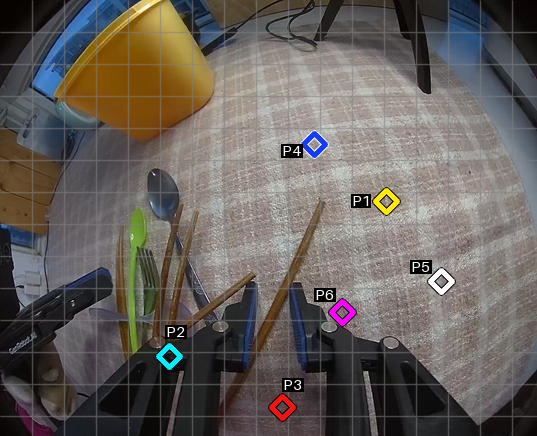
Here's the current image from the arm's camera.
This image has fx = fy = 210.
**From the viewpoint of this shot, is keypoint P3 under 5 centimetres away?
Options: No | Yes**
No

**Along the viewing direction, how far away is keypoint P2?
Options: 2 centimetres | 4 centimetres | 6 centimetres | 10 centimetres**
6 centimetres

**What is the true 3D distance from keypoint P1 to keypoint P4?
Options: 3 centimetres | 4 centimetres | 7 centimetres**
7 centimetres

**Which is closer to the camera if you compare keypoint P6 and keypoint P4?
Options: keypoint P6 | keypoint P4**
keypoint P6

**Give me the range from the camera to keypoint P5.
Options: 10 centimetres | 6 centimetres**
10 centimetres

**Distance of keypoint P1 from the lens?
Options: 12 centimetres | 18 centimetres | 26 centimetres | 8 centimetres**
12 centimetres

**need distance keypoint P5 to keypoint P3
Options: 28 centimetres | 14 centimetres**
14 centimetres

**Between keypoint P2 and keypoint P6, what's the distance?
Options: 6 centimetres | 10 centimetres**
10 centimetres

